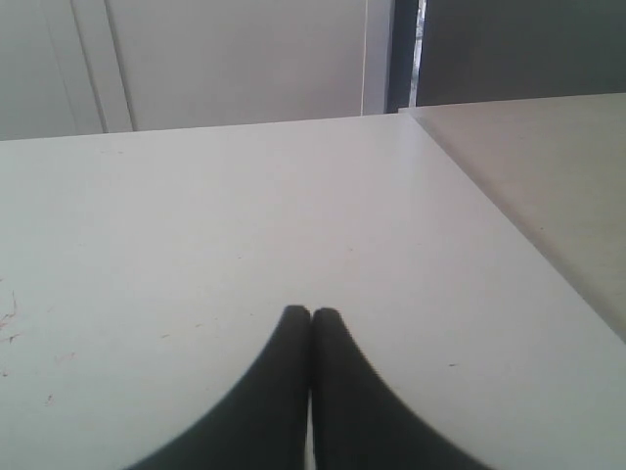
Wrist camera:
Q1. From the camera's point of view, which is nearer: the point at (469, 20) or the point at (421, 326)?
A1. the point at (421, 326)

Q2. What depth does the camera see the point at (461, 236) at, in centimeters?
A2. 42 centimeters

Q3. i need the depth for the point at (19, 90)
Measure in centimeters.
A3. 72 centimeters

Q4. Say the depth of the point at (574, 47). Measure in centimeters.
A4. 81 centimeters

